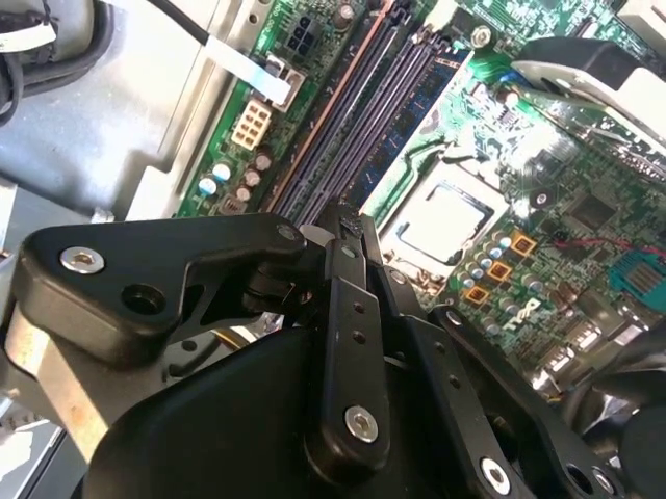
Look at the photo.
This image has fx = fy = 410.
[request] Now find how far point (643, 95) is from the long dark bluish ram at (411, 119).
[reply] About 84 millimeters
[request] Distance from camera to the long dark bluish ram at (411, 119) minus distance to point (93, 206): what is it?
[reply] About -37 millimeters
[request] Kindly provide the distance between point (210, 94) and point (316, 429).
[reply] About 170 millimeters
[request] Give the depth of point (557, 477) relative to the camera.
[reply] About 74 millimeters
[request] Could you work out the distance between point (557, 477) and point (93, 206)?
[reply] About 229 millimeters
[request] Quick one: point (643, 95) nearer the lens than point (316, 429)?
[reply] Nope
